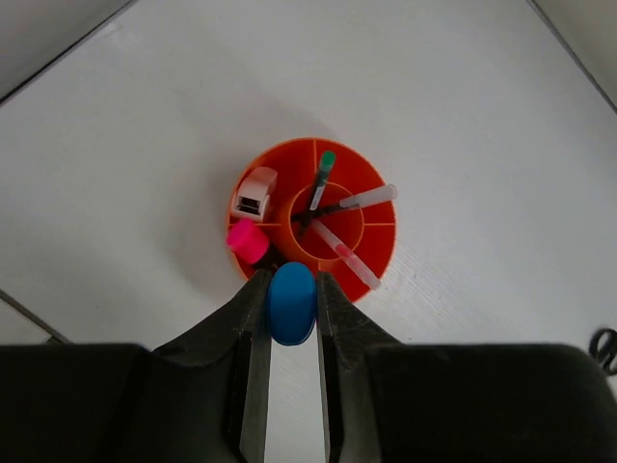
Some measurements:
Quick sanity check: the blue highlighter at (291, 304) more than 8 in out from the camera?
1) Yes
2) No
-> 2)
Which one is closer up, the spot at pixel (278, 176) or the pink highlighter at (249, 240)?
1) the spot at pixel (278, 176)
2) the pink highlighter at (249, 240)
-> 2)
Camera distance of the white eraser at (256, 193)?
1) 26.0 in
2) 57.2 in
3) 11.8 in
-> 3)
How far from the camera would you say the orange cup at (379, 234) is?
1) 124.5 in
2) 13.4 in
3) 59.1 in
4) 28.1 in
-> 2)
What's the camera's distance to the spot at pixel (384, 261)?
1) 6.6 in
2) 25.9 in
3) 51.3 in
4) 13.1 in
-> 4)
